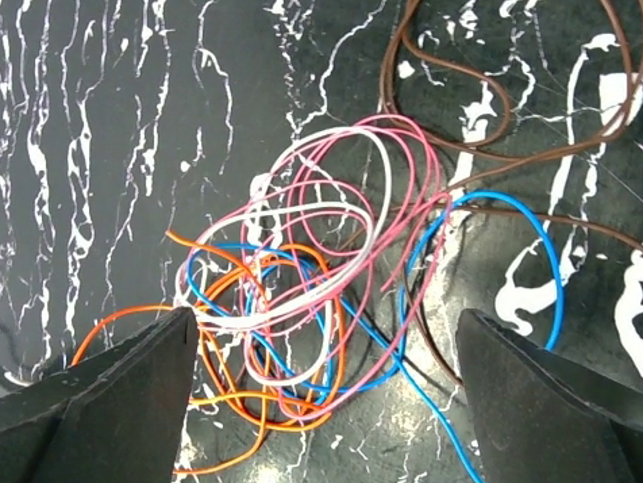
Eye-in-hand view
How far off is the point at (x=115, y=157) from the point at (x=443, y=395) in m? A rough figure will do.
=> Approx. 0.24 metres.
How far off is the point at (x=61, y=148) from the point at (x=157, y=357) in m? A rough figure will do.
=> Approx. 0.30 metres.
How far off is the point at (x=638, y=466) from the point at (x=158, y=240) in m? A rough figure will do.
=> Approx. 0.28 metres.
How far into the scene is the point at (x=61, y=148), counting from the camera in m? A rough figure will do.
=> Approx. 0.36 metres.
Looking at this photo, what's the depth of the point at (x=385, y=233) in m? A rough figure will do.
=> Approx. 0.21 metres.
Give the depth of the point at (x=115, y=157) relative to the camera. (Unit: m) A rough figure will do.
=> Approx. 0.33 metres.
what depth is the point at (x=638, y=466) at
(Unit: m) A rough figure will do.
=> Approx. 0.06 metres.
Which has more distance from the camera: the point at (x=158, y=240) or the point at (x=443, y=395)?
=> The point at (x=158, y=240).
